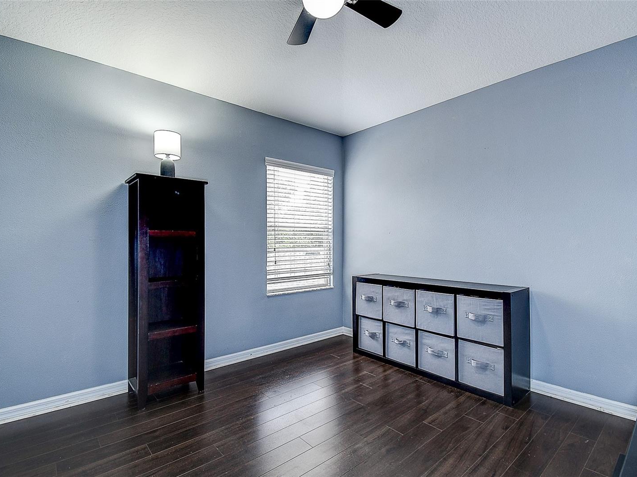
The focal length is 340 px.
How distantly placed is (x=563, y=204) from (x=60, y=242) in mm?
3731

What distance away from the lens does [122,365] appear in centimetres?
265

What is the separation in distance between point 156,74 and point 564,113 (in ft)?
10.6

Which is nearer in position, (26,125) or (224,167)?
(26,125)

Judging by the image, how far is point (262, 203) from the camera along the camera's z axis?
3492 mm

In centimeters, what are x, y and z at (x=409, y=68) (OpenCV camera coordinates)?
(72, -134, 265)

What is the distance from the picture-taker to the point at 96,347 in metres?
2.54

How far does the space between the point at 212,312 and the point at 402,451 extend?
198 centimetres

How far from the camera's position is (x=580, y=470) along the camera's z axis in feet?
5.66

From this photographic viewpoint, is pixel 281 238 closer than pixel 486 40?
No

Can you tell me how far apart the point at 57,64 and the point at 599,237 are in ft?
13.3

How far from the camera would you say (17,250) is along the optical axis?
89.4 inches

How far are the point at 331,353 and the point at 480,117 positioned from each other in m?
2.68

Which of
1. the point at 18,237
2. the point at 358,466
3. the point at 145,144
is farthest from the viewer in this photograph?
the point at 145,144

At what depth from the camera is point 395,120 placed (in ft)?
12.1

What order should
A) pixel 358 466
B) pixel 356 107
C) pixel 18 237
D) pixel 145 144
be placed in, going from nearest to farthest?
pixel 358 466 < pixel 18 237 < pixel 145 144 < pixel 356 107

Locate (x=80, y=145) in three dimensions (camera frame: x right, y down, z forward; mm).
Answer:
(-1786, -698, 2505)

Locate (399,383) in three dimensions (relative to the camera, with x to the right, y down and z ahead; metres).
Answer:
(0.67, 1.20, 2.78)

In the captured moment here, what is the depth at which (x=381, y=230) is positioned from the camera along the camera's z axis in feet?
12.6

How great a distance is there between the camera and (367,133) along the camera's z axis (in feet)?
13.1

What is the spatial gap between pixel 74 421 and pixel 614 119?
4.18 m

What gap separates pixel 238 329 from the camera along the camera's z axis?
330 centimetres

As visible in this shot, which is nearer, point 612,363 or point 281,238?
point 612,363
